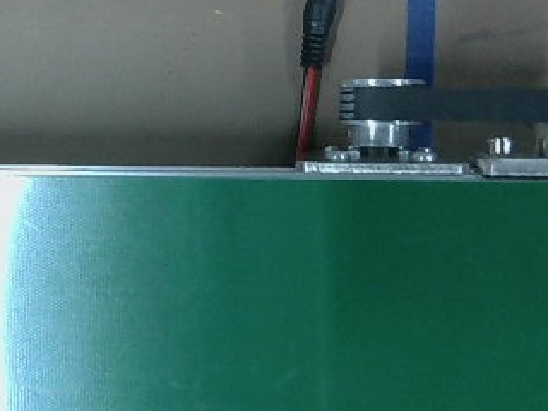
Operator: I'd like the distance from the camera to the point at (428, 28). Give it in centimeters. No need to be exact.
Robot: 29 cm.
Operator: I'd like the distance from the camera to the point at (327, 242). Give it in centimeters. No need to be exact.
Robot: 23 cm.
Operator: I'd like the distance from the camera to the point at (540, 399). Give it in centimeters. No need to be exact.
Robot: 23 cm.
